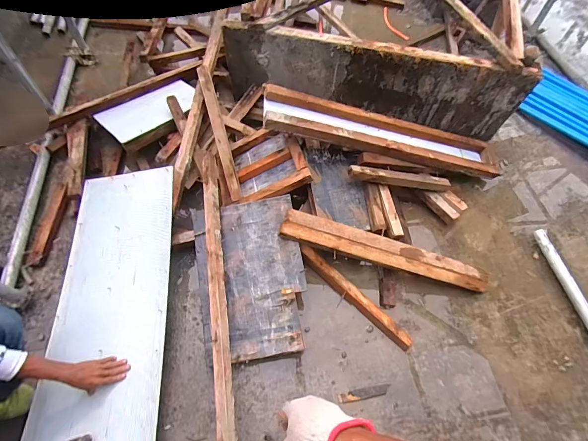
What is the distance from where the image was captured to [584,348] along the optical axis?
1296 millimetres

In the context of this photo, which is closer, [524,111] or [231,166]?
[231,166]

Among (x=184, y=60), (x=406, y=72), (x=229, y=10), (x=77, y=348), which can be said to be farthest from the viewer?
(x=184, y=60)

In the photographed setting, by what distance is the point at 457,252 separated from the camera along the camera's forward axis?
1514 mm

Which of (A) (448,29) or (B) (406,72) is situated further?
(A) (448,29)

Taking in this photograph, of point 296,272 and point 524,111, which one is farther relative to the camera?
point 524,111

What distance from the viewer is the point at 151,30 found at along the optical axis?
201.4 centimetres

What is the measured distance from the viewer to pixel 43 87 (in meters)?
2.204

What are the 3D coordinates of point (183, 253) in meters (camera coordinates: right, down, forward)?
(-0.471, 0.139, 1.396)

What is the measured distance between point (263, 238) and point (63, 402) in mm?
827

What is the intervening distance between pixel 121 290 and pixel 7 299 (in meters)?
0.383

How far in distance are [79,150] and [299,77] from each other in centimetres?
107.9

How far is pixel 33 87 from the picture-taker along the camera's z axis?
1.967m

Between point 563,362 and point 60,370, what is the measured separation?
1.756 m

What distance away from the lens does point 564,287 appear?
4.537 ft

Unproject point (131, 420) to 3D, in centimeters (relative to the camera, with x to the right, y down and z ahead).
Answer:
(-50.6, 62.4, 101.6)

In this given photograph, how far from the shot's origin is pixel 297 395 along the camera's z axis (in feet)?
3.843

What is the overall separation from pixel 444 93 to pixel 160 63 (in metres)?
1.529

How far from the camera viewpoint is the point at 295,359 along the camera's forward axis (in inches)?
48.46

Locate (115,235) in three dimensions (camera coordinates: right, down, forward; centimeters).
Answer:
(-70.5, 5.8, 128.8)

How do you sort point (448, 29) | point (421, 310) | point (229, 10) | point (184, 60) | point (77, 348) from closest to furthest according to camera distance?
1. point (77, 348)
2. point (421, 310)
3. point (229, 10)
4. point (184, 60)
5. point (448, 29)

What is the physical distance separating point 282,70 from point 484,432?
67.55 inches

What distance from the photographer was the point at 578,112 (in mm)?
1853
